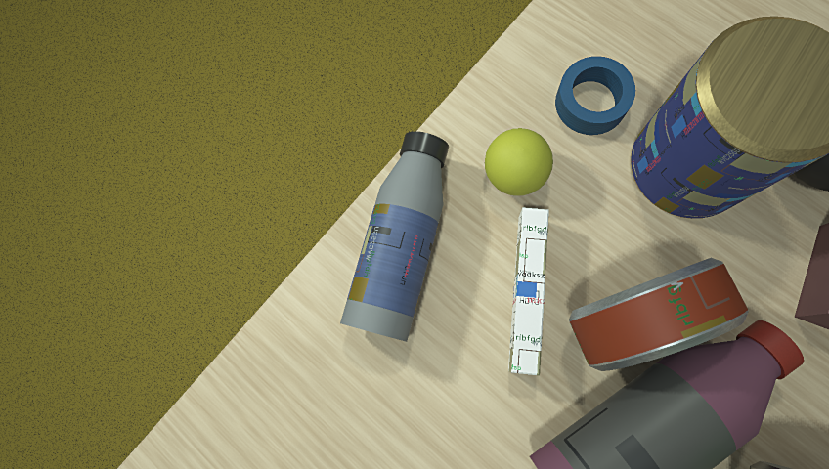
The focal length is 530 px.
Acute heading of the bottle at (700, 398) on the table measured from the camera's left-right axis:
35 deg
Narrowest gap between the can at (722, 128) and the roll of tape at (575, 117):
15 millimetres
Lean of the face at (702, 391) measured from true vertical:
68 deg
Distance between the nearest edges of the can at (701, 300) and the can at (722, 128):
35 millimetres
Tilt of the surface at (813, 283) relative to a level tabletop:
90 deg
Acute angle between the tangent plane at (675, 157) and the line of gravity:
0 deg
